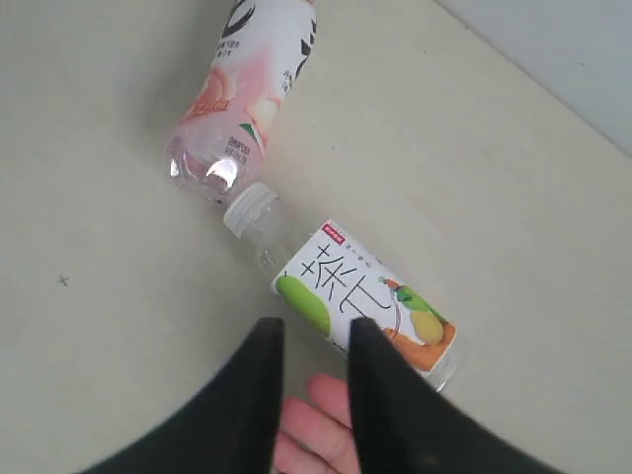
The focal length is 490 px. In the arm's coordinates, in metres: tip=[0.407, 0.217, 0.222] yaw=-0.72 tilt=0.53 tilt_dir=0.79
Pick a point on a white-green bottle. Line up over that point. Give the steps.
White-green bottle: pixel (366, 300)
Going straight down, the gripper lands at: (295, 318)
Offset right in the picture ≈ 0.043 m
Offset up in the picture ≈ 0.013 m
Picture right, in the arm's axes = (cos(yaw), sin(yaw)) = (cos(-0.72), sin(-0.72)) = (0.752, -0.659)
Picture up, in the arm's axes = (-sin(yaw), cos(yaw)) = (0.659, 0.752)
Move = offset right × picture right + offset up × picture up = 0.043 × (0.752, -0.659) + 0.013 × (0.659, 0.752) = (0.041, -0.019) m
Goal = tip + move = (0.407, 0.217) + (0.041, -0.019) = (0.448, 0.198) m
Length of the move = √(0.041² + (-0.019)²) = 0.045 m
Lined up already (within 0.02 m)? 0.045 ≥ 0.02, so no
